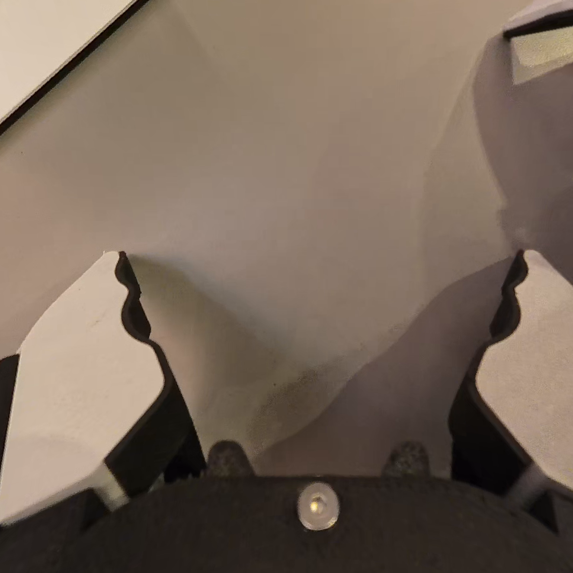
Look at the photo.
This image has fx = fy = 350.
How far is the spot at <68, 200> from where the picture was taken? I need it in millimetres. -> 142 mm
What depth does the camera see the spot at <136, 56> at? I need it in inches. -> 5.5 in
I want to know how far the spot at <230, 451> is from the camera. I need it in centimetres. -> 6.2 cm
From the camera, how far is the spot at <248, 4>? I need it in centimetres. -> 13.5 cm
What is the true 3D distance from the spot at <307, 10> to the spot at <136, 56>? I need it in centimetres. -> 7.1 cm
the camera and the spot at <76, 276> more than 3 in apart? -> yes
